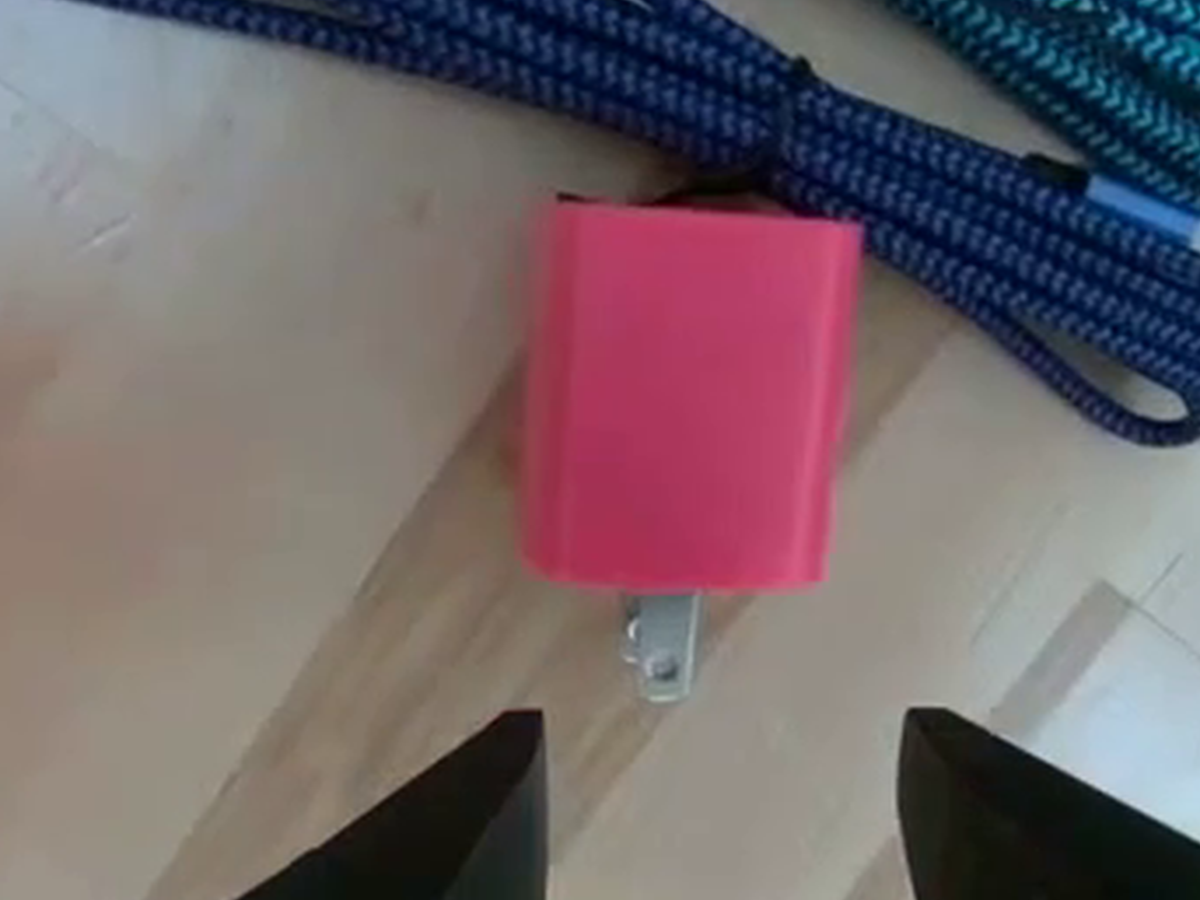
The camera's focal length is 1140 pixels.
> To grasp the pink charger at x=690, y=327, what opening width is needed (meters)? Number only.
0.033
